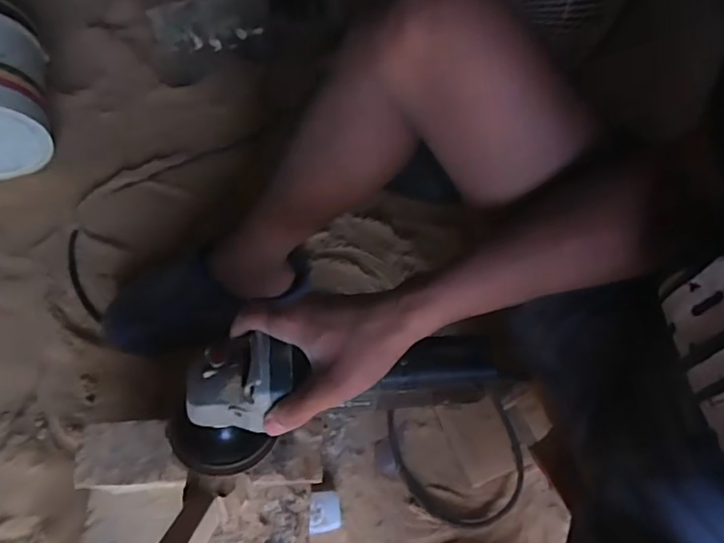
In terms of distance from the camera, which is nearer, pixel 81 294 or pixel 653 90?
pixel 653 90

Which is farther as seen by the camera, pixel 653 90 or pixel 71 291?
pixel 71 291

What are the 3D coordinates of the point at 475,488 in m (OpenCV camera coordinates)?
(0.141, 0.269, 0.686)

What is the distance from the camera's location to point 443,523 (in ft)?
2.18

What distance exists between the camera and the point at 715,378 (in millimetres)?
293

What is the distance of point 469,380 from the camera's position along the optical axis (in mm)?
452

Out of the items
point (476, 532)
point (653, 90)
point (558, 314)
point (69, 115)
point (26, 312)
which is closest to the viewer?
point (558, 314)

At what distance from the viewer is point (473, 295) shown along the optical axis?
0.40m

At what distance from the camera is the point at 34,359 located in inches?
29.12

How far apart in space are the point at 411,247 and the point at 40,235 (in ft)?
1.81

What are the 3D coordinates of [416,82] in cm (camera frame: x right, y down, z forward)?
(4.3, -14.8, 43.1)

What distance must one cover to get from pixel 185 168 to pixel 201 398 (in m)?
0.54

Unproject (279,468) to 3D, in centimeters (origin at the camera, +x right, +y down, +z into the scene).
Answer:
(-7.9, 18.9, 52.8)

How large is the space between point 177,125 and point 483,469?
71.0 centimetres

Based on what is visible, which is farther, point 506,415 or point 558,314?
point 506,415

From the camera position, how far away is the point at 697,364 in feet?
1.01

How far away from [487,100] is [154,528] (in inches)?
18.86

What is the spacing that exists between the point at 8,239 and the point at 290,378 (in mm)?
625

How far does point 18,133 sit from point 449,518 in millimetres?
782

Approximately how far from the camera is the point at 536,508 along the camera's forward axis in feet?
2.23

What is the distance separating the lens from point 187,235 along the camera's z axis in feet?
2.77

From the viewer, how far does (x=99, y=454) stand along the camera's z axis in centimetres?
53.0

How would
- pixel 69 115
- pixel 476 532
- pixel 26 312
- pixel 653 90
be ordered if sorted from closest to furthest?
pixel 653 90
pixel 476 532
pixel 26 312
pixel 69 115
